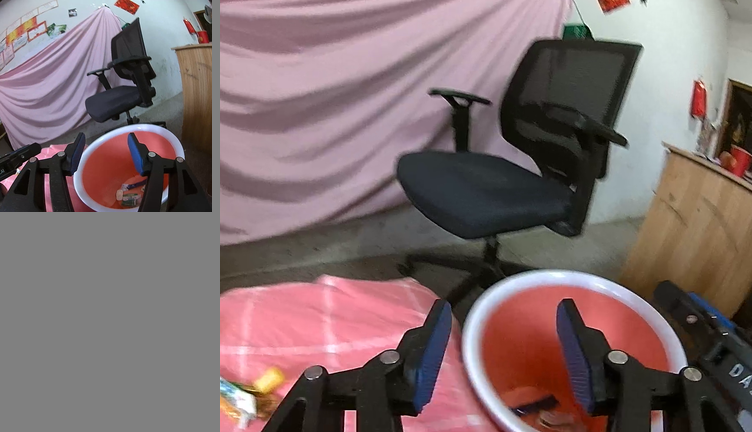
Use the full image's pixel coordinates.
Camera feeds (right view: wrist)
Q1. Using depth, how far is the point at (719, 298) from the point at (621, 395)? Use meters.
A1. 0.716 m

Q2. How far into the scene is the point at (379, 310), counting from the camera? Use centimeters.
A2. 25.0 cm

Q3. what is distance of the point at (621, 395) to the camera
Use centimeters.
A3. 5.5 cm

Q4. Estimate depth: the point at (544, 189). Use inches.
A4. 25.5 in

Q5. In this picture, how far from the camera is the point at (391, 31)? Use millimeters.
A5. 696 mm

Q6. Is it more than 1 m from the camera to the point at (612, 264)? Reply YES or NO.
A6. YES

